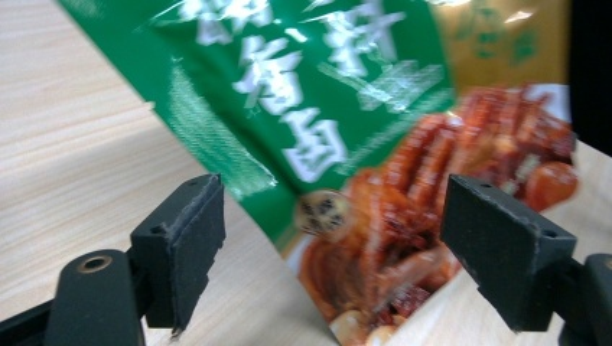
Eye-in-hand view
shallower of point [19, 268] and point [185, 136] = Point [185, 136].
deeper object, point [146, 38] vs point [345, 325] = Point [345, 325].
point [478, 80] depth estimate = 139 millimetres.
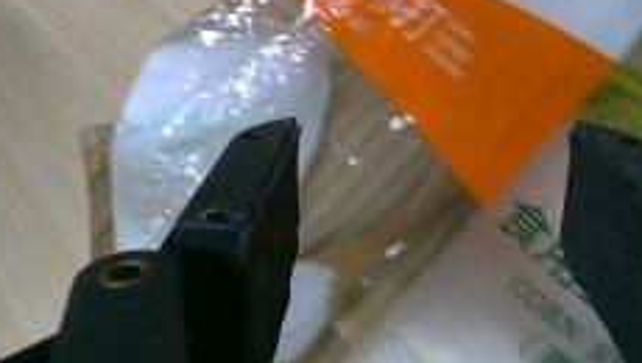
shallower of point [152, 18] and point [221, 23] = Point [221, 23].
deeper object, point [247, 227] vs point [408, 166] = Point [408, 166].
point [82, 230] depth estimate = 235 millimetres.
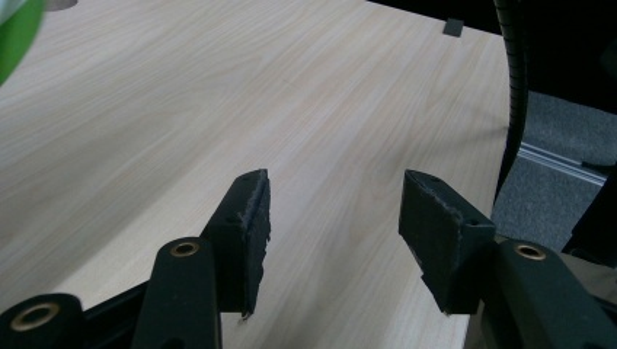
shallower of point [323, 66] and point [166, 95] = Point [166, 95].
deeper object, point [511, 224] vs point [427, 313] = Point [511, 224].
point [464, 63] depth estimate = 333 millimetres.
